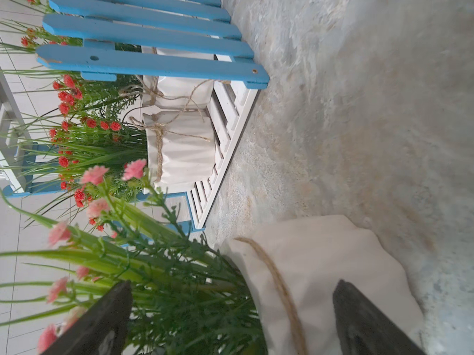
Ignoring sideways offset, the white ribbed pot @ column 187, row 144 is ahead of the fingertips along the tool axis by 19.6 centimeters.
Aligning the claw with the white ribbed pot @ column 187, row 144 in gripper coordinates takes 5.6 centimeters left and 2.6 centimeters down.
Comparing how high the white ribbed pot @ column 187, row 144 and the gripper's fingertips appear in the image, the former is higher.
